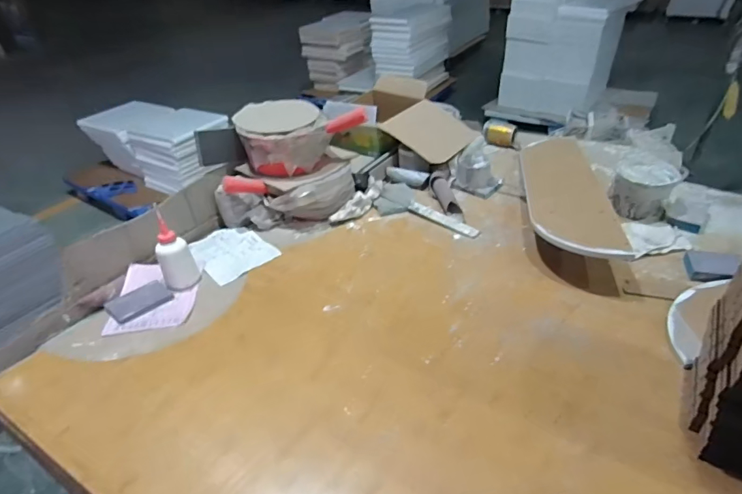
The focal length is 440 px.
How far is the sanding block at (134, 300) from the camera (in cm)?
83.8
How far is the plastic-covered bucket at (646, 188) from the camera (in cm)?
102.0
